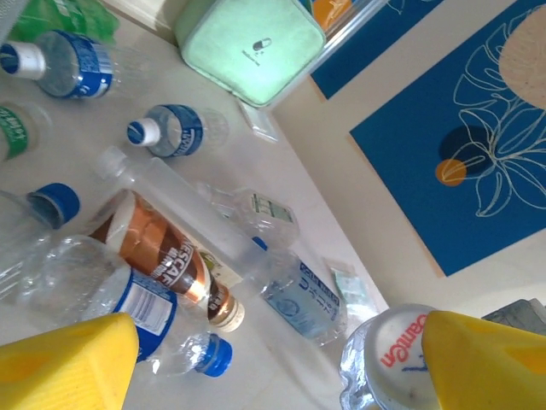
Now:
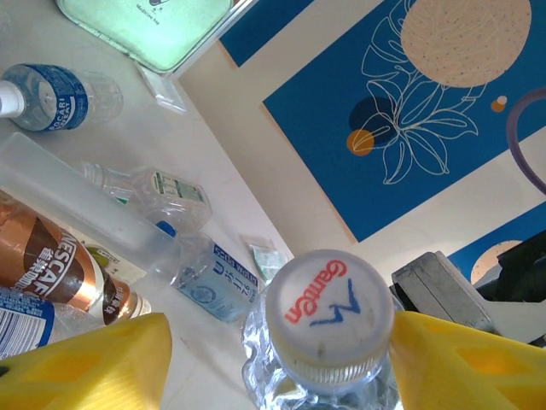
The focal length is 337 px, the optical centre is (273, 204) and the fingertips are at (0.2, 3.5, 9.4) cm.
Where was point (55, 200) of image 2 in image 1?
[179, 211]
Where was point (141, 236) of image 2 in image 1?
[240, 247]
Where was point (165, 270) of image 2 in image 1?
[258, 279]
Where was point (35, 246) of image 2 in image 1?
[165, 245]
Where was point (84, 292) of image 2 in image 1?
[194, 288]
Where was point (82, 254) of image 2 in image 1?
[196, 256]
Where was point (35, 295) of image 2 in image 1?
[163, 284]
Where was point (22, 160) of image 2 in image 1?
[158, 178]
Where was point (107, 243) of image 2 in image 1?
[214, 250]
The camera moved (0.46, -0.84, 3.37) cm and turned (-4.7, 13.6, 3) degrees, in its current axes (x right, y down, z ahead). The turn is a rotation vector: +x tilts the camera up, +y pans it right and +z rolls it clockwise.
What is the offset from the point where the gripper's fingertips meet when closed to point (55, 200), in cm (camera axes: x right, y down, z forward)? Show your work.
Same point in image 1: (179, 211)
Lens distortion: small, but there's too little parallax to triangulate reliably
Depth by eye ≈ 25.2 cm
Right of the camera ≈ -16.5 cm
Down from the camera ≈ -0.3 cm
From the fingertips = (right, down, depth) - fingertips = (-16.5, -0.3, 25.2) - (0.2, 3.5, 9.4) = (-16.7, -3.8, 15.8) cm
Between the fingers? no
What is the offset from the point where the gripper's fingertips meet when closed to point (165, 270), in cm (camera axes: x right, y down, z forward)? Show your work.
Same point in image 1: (258, 279)
Lens distortion: small
Without the rotation = (258, 279) rotated by (4.7, -13.6, -3) degrees = (180, 255)
Parallax in x = 180 - 165 = 15 px
Pixels from centre = 180 - 273 = -93 px
Depth = (focal length × move right - pixels from centre × move ahead) / parallax = (337 × 0.46 - (-93) × 3.37) / 15 = (155.02 - (-313.41)) / 15 = 468.43 / 15 = 31.2 cm
Right of the camera = (x - centre x) × depth / focal length = (165 - 273) × 31.2 / 337 = -10.0 cm
Down from the camera = (y - centre y) × depth / focal length = (270 - 204) × 31.2 / 337 = 6.1 cm
From the fingertips = (right, down, depth) - fingertips = (-10.0, 6.1, 31.2) - (0.2, 3.5, 9.4) = (-10.2, 2.6, 21.8) cm
Between the fingers? no
